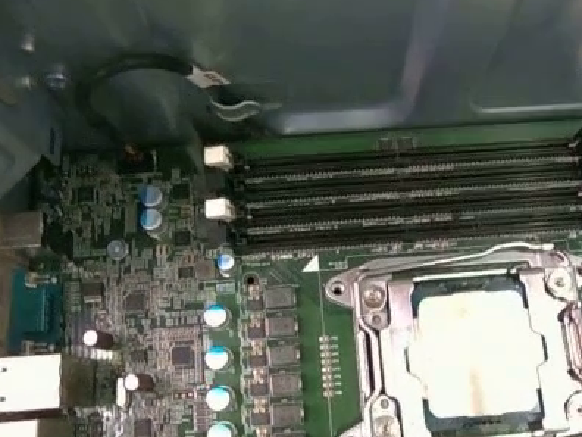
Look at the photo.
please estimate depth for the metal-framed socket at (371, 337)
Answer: 20.8 centimeters.
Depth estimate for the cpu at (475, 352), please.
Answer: 20.1 centimeters.
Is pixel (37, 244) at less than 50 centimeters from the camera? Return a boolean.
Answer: True
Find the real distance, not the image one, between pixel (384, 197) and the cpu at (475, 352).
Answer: 6.8 centimeters.
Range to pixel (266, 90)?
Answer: 21.3 centimeters.
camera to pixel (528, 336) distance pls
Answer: 20.3 centimeters.
